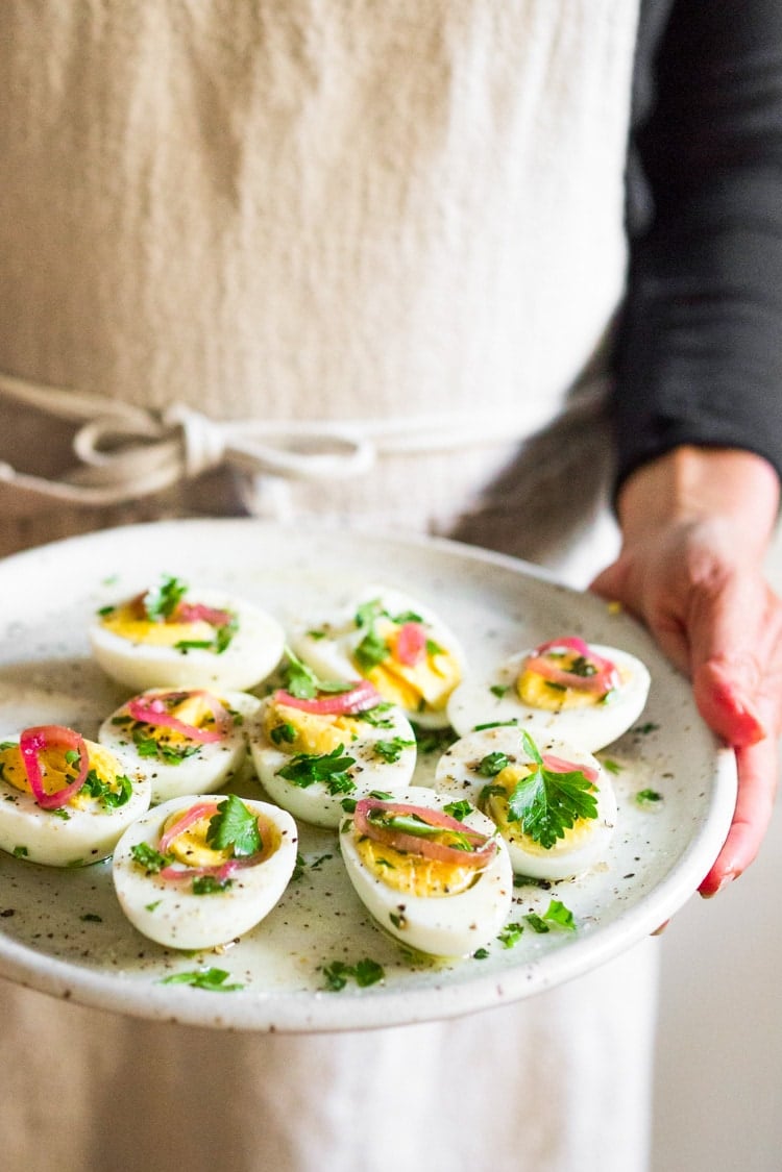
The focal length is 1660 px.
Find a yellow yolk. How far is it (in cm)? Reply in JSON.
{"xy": [414, 871], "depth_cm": 39.8}
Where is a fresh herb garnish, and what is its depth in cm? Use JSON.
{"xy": [548, 799], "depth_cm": 42.1}
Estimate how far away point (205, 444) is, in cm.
52.4
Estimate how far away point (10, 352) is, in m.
0.528
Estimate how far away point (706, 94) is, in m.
0.560
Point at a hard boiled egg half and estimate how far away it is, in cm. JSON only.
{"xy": [558, 693], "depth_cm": 46.8}
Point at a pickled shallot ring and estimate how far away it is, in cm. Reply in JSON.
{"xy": [421, 843], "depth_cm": 40.1}
